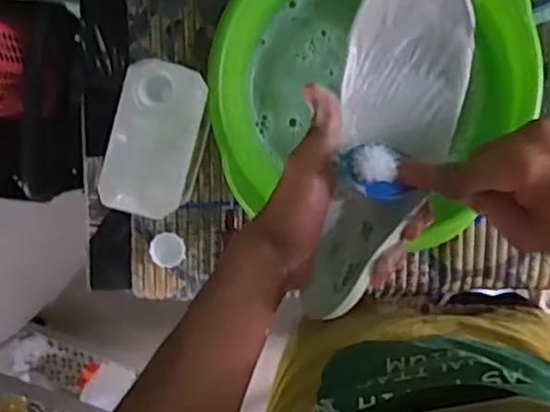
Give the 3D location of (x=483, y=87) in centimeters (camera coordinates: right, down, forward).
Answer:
(19.3, -11.0, 61.3)

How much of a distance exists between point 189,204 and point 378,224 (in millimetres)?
266

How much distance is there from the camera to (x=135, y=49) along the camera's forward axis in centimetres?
67.2

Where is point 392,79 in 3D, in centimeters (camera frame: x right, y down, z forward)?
(8.3, -8.9, 46.6)

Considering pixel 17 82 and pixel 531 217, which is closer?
pixel 531 217

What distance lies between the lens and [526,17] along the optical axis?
541mm

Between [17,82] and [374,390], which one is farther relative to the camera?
[17,82]

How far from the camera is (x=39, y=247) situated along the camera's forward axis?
1.725 m

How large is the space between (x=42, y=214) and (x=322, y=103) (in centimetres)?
143.8

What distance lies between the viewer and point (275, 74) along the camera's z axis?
0.635 metres

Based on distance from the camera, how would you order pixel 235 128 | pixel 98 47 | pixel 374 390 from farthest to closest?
pixel 98 47 → pixel 235 128 → pixel 374 390

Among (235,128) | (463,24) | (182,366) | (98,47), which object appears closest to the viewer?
(182,366)

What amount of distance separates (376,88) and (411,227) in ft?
0.330

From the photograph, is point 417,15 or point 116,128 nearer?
point 417,15

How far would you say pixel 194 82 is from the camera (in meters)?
0.541

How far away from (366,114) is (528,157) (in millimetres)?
115

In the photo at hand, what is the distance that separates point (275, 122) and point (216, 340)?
0.910 ft

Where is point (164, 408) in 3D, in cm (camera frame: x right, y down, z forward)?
(-6.7, 12.2, 39.7)

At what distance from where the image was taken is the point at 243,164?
0.576 m

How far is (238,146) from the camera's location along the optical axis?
0.577 meters

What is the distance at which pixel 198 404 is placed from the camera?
0.407 m

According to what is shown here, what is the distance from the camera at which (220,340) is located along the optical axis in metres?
0.424

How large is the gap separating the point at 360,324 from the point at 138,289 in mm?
236
